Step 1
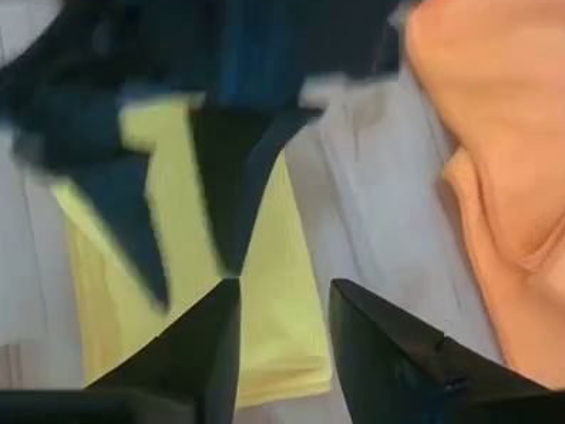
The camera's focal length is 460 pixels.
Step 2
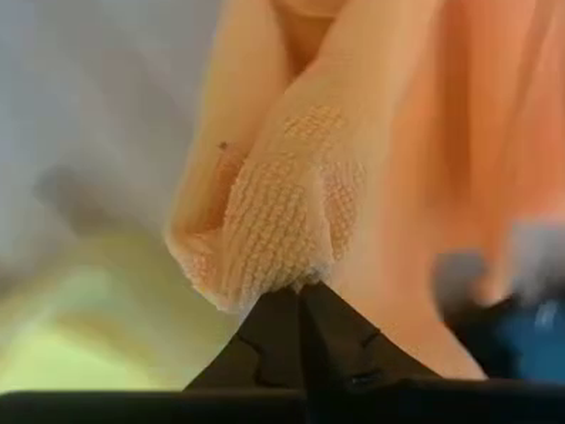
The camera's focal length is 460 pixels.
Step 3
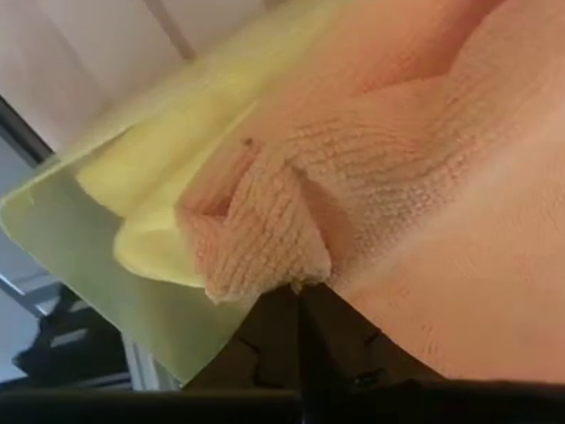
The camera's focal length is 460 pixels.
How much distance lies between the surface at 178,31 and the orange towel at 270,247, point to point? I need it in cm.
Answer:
13.2 centimeters
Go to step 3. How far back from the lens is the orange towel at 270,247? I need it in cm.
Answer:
10.2 centimeters
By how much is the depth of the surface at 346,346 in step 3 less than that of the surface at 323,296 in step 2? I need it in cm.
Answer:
2.1 centimeters
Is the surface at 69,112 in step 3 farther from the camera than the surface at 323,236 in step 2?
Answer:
yes
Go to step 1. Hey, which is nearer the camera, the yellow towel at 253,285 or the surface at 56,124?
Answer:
the surface at 56,124
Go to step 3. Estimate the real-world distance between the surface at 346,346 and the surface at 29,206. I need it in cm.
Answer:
17.2 centimeters
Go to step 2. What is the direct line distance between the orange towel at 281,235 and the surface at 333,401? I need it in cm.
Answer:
3.7 centimeters
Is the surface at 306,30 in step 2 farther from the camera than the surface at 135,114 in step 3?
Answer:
no
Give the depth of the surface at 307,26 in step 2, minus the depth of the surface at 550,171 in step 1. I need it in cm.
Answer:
-12.4 centimeters
